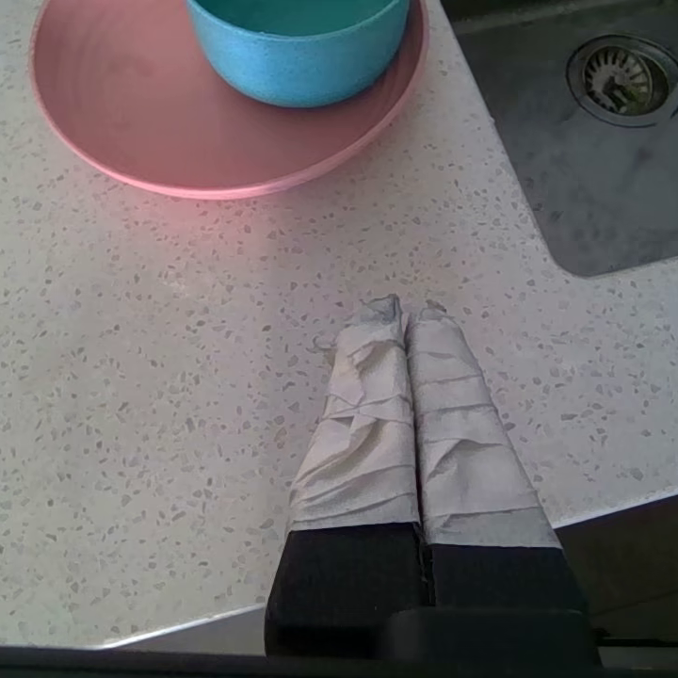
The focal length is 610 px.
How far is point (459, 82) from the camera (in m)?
0.326
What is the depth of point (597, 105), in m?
0.319
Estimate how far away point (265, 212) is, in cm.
30.3
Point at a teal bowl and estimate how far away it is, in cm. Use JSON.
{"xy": [299, 47], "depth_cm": 26.6}
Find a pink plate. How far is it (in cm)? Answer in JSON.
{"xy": [158, 122], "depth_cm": 31.4}
